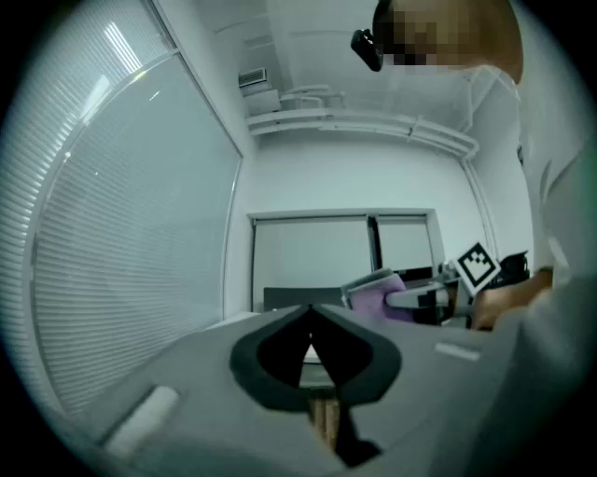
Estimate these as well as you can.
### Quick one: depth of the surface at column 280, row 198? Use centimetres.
The surface at column 280, row 198 sits about 150.3 centimetres away.

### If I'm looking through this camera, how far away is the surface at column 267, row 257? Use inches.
Estimated at 59.4 inches.

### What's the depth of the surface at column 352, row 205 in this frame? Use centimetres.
Somewhere near 138.7 centimetres.

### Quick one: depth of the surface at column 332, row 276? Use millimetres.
Roughly 1391 millimetres from the viewpoint.

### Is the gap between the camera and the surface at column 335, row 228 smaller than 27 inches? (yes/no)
no

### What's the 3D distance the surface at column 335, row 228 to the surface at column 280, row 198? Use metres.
approx 0.685 metres

